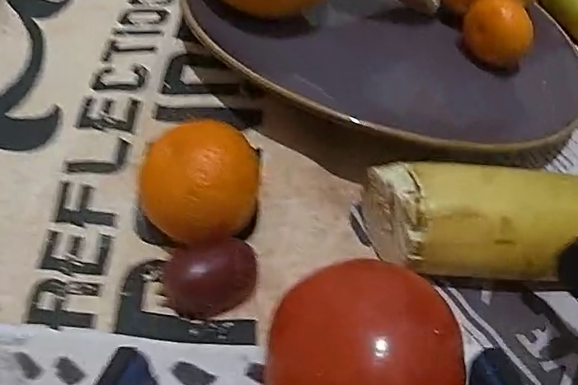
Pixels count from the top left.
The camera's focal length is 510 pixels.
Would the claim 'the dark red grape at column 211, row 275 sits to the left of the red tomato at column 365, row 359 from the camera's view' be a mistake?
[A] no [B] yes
A
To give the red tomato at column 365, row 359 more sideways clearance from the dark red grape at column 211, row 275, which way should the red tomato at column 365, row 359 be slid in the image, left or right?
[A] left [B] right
B
